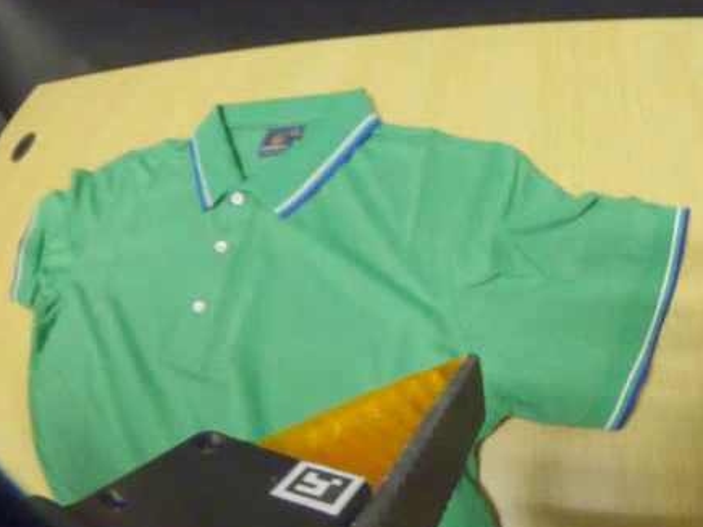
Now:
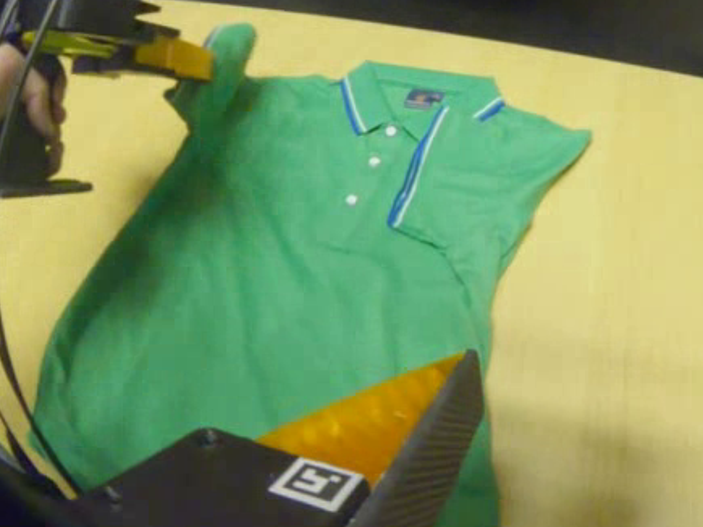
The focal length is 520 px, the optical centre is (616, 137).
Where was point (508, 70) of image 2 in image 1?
[386, 73]
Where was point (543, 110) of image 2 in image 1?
[437, 121]
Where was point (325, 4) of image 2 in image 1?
[199, 41]
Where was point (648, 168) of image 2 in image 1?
[598, 175]
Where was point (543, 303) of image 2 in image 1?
hidden
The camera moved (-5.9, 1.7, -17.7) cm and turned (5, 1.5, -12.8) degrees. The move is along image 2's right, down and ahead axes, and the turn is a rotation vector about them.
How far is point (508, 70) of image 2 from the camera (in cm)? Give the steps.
In image 1: (386, 73)
Lens distortion: too large to triangulate
Depth by eye ≈ 59.6 cm
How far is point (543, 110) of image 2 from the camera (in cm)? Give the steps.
In image 1: (437, 121)
Lens distortion: too large to triangulate
Depth by eye ≈ 54.4 cm
